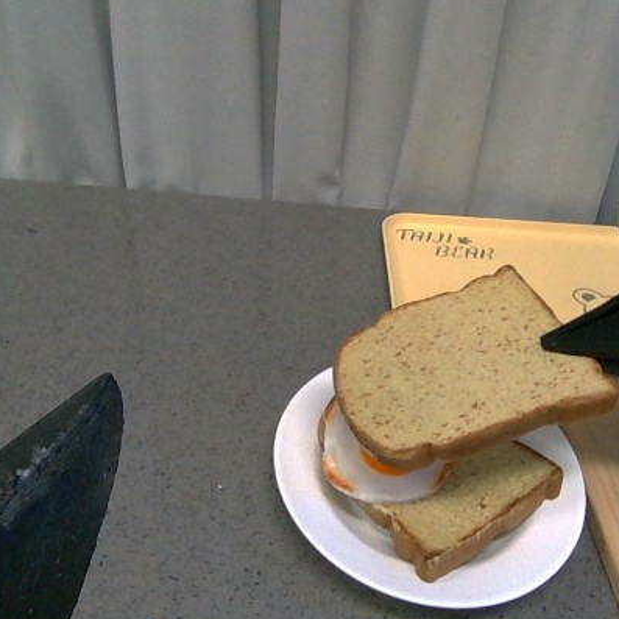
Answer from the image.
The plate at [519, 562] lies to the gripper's right.
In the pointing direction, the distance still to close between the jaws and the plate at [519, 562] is 0.146m.
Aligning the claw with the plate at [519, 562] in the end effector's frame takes 0.103m to the right and 0.245m down.
